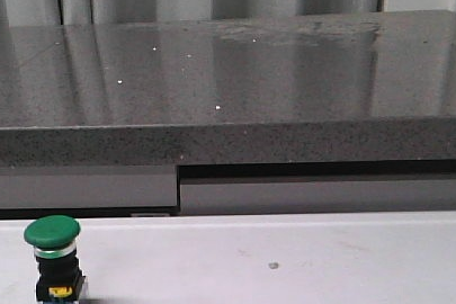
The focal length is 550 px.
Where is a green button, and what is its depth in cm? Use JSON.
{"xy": [51, 232], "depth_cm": 37.7}
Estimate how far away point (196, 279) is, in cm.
45.4
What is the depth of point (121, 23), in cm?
102.0
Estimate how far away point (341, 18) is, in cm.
95.5
